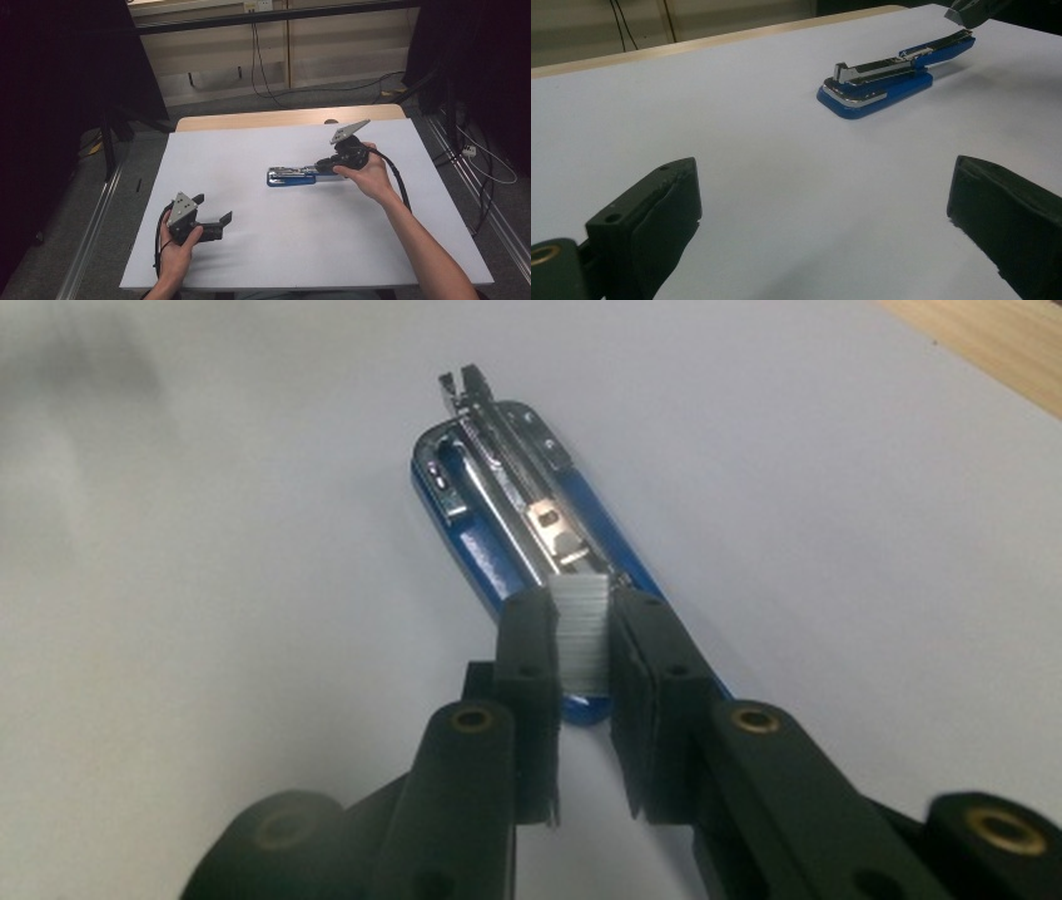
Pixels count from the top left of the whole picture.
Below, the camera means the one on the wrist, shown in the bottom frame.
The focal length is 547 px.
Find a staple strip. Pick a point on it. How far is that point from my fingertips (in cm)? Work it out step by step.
Where the fingertips would meet: pixel (573, 630), depth ≈ 11.2 cm
Staple strip: pixel (577, 628), depth ≈ 9.7 cm
Ahead = object depth - fingertip depth = 9.7 - 11.2 = -1.5 cm
Right of the fingertips ≈ 0.0 cm
Down from the fingertips ≈ -0.1 cm
Straight-line distance = √(ahead² + right² + down²) = √((-1.5)² + 0.0² + (-0.1)²) = 1.5 cm
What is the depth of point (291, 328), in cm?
28.7
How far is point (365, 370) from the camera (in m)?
0.27
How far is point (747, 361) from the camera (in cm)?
24.6
